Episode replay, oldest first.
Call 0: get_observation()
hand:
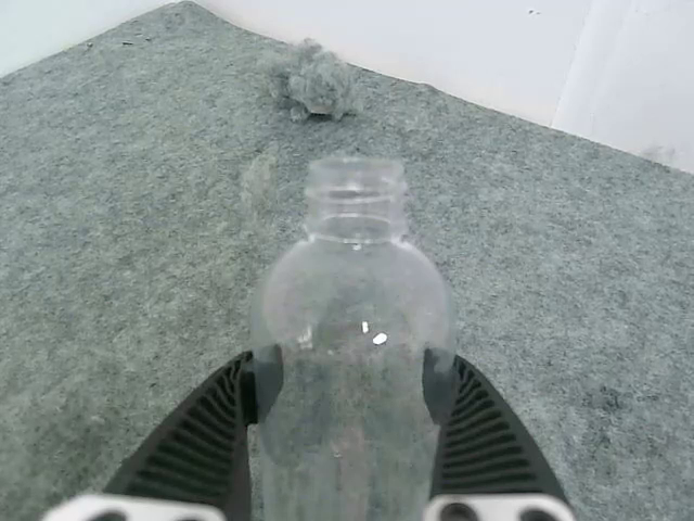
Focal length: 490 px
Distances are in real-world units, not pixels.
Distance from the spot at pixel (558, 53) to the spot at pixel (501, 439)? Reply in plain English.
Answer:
Just about 10.2 inches.
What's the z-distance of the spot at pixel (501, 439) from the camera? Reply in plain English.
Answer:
Maybe 3.7 inches.
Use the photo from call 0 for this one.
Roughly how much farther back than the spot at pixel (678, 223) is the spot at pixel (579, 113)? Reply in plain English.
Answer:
That's about 1.9 inches.
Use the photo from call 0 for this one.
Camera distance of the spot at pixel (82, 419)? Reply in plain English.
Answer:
Maybe 7.7 inches.
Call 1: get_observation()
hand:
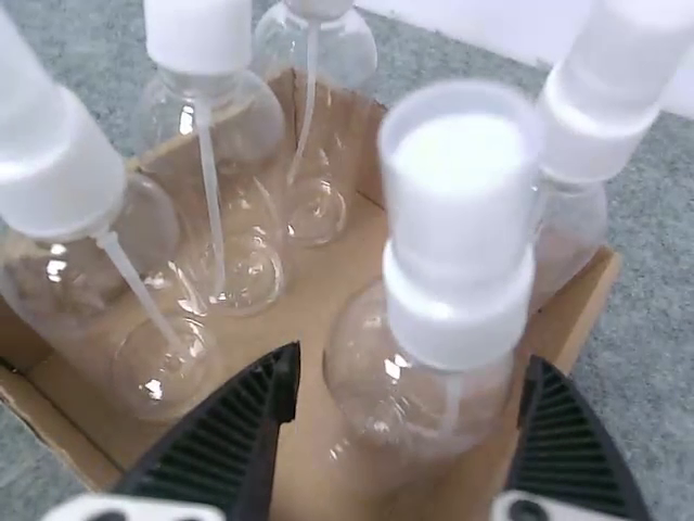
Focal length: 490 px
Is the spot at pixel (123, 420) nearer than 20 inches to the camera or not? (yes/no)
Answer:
yes
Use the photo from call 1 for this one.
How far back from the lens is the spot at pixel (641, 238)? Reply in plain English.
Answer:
Its depth is about 10.7 inches.
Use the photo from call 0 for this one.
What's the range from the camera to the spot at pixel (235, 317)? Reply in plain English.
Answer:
8.7 inches.
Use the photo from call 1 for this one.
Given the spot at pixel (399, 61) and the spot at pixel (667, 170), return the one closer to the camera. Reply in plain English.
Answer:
Closer: the spot at pixel (667, 170)
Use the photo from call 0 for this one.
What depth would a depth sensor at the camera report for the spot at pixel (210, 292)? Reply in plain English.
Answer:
About 9.1 inches from the camera.
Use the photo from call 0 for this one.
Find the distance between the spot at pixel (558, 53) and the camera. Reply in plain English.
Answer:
Somewhere near 11.1 inches.
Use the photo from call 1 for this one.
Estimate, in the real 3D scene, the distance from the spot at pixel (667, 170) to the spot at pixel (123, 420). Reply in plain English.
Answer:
Estimated: 13.0 inches.
